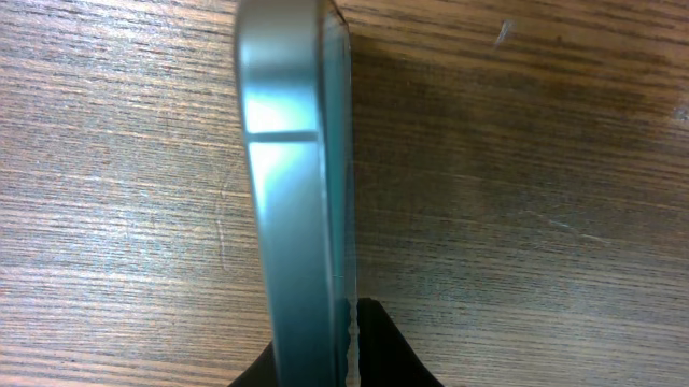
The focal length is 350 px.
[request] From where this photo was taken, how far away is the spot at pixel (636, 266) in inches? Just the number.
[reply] 4.9
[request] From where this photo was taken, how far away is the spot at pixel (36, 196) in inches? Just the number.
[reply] 4.1
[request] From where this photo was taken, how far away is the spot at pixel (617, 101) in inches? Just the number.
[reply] 4.0
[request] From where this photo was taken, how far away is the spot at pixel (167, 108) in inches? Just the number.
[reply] 3.8
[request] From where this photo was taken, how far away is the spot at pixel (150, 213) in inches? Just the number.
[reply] 4.2
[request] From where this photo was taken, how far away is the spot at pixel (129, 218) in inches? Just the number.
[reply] 4.2
